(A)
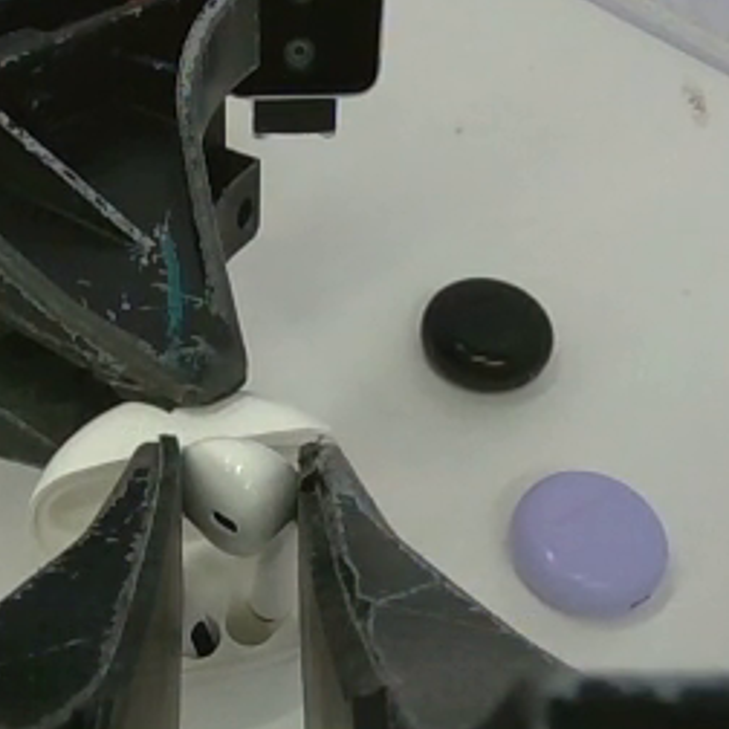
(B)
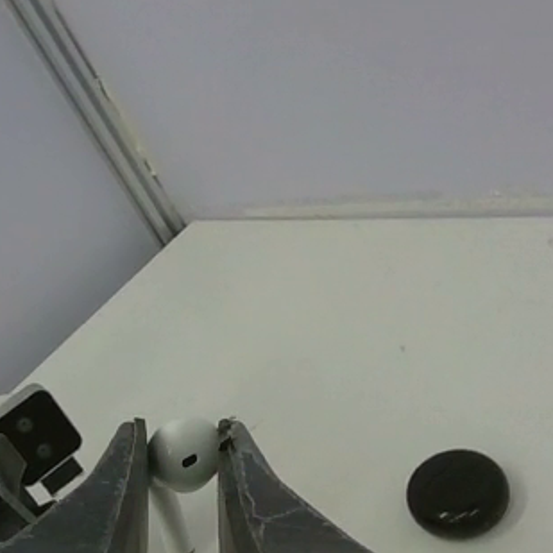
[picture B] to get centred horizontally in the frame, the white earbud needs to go right.
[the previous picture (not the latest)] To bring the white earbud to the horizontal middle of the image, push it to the right.
